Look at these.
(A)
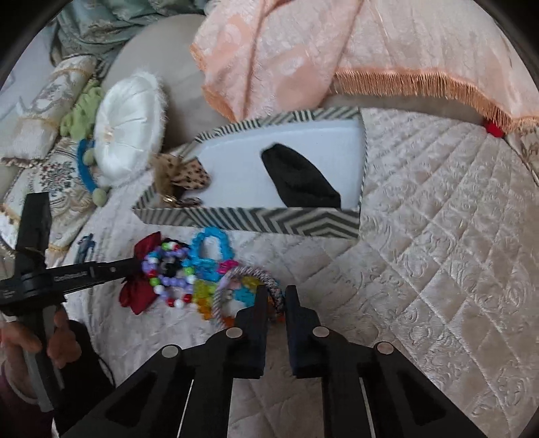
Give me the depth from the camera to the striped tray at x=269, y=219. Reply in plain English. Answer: The camera is 179 millimeters from the striped tray at x=269, y=219.
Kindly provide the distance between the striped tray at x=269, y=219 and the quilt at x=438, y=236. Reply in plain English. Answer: 153 millimeters or so.
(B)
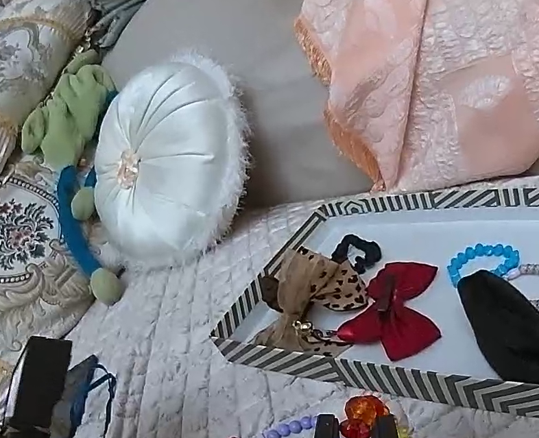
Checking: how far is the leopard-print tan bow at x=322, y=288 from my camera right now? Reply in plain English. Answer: Close to 355 millimeters.
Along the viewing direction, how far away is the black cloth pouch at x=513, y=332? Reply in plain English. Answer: About 212 millimeters from the camera.
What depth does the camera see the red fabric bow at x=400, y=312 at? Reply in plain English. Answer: The depth is 320 millimeters.
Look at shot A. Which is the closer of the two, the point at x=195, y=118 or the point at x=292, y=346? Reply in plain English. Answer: The point at x=292, y=346.
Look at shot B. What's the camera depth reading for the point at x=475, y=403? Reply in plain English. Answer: Its depth is about 219 millimeters.
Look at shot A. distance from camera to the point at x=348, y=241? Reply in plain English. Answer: 168 millimeters from the camera.
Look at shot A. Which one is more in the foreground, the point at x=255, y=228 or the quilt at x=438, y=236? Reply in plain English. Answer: The quilt at x=438, y=236 is in front.
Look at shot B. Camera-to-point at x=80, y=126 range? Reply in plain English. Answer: Looks like 925 millimeters.
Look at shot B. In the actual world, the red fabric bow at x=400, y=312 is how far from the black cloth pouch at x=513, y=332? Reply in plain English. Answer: About 115 millimeters.
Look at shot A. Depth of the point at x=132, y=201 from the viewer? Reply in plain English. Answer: I'd estimate 406 millimeters.
